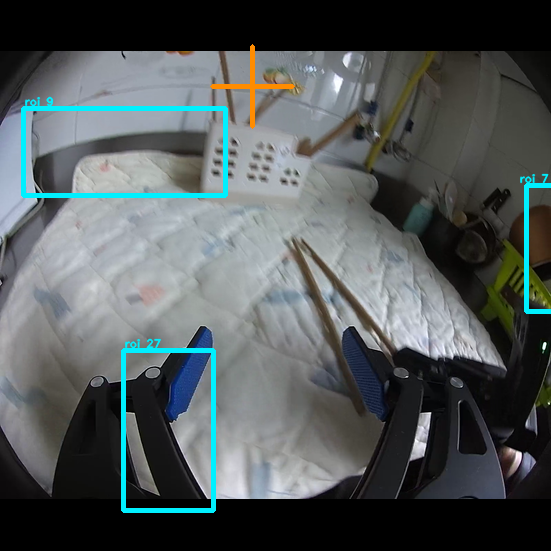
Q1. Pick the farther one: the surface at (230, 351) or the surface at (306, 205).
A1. The surface at (306, 205).

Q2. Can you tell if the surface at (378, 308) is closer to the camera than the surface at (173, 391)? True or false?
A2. False.

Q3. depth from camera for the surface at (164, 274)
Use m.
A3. About 0.197 meters.

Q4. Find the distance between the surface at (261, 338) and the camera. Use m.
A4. About 0.174 meters.

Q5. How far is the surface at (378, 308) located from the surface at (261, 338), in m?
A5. About 0.153 meters.

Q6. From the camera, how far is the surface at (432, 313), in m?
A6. About 0.258 meters.

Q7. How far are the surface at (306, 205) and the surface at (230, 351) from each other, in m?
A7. About 0.366 meters.

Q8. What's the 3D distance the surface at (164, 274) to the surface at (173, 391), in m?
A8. About 0.162 meters.

